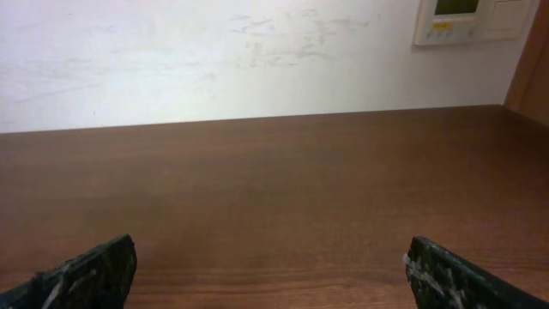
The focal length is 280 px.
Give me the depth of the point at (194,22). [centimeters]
Roughly 53 cm
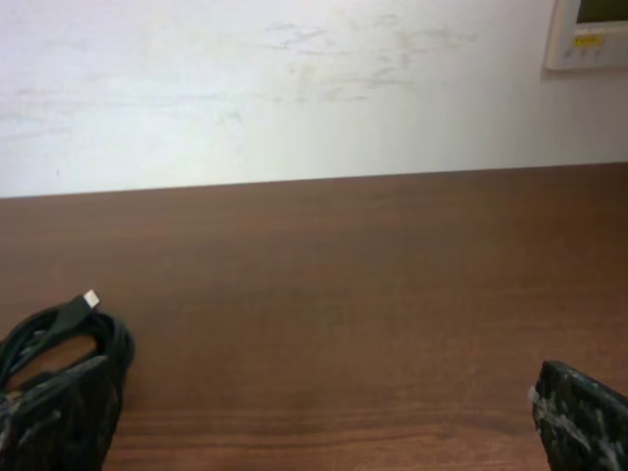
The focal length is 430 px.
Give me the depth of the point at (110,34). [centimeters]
Roughly 53 cm
